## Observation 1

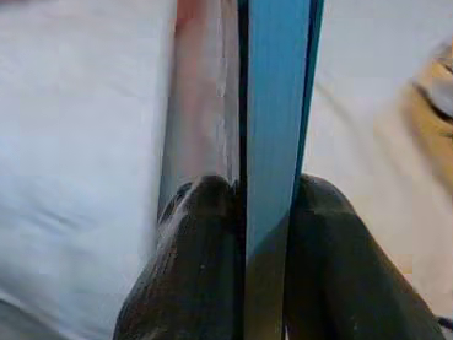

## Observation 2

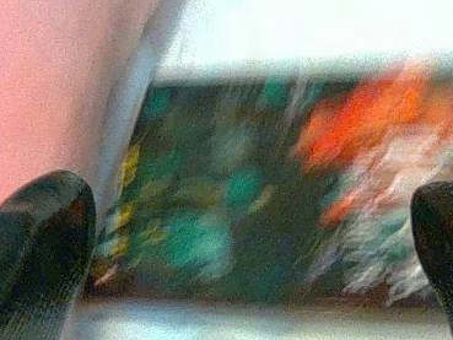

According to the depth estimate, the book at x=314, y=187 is twenty-two centimetres from the camera.
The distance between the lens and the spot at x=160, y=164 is twenty-five centimetres.
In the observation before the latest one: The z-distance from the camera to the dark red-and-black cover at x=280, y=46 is seven centimetres.
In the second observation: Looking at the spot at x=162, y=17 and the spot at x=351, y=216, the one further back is the spot at x=162, y=17.
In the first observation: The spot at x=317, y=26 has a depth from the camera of seven centimetres.
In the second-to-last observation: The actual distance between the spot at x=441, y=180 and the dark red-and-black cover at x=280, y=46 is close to thirty centimetres.
